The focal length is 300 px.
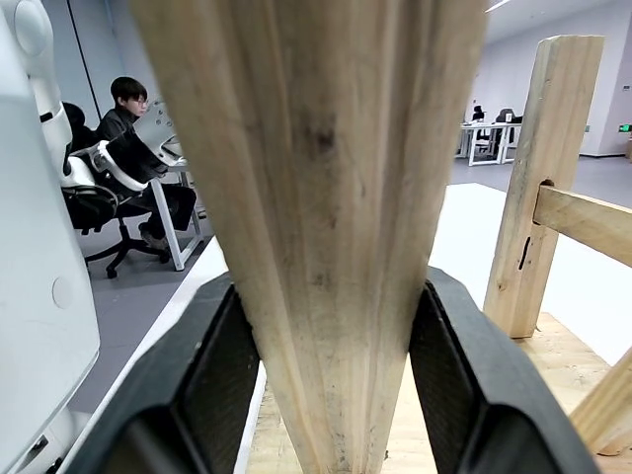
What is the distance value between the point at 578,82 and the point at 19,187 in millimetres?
345

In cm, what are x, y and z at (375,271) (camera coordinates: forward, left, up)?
(6.3, -1.0, -0.4)

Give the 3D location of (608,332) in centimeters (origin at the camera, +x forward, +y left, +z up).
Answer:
(27.2, -25.8, -7.4)

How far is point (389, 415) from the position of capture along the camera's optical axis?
0.335ft

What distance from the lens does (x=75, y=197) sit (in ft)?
1.066

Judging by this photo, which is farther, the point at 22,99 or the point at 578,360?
the point at 578,360

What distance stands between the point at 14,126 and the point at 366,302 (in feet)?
0.761

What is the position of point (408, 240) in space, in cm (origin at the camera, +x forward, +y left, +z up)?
(6.1, -1.7, 0.2)

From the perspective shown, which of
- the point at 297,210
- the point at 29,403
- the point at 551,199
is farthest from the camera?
the point at 551,199

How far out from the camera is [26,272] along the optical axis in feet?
0.548

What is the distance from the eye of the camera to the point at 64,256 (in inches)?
7.83

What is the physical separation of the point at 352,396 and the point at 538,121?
218 mm

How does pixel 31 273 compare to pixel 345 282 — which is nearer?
pixel 345 282

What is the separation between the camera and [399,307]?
0.071 meters

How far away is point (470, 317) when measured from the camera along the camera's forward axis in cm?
6.3

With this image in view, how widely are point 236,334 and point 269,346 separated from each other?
12 mm

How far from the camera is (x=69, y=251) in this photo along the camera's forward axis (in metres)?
0.205

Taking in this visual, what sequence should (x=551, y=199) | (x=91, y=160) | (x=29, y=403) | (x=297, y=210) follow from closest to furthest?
(x=297, y=210) → (x=29, y=403) → (x=551, y=199) → (x=91, y=160)

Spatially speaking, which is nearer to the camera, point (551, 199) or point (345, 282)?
point (345, 282)

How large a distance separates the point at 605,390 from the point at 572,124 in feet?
0.543

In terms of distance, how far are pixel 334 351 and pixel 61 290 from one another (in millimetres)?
205

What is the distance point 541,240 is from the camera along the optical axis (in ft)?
0.765

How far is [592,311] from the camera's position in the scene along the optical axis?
11.90 inches
